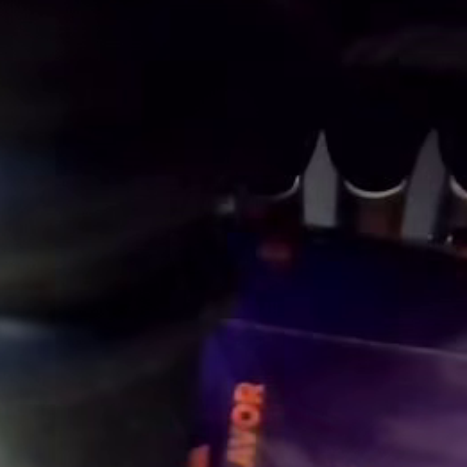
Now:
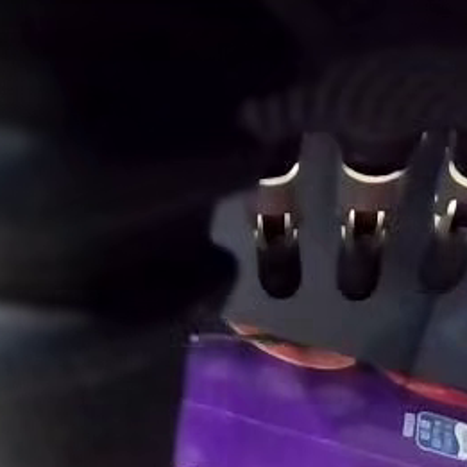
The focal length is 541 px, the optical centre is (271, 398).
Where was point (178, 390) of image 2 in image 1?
on the gripper
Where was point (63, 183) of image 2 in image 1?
on the gripper
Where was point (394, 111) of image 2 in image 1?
on the gripper
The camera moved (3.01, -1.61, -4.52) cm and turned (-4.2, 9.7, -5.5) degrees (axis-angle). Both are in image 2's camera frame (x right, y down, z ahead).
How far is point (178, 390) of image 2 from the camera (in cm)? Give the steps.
Match in image 1: it moves with the camera, so can't triangulate
Estimated depth ≈ 6.5 cm
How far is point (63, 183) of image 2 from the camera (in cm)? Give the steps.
Match in image 1: it moves with the camera, so can't triangulate
Estimated depth ≈ 4.4 cm
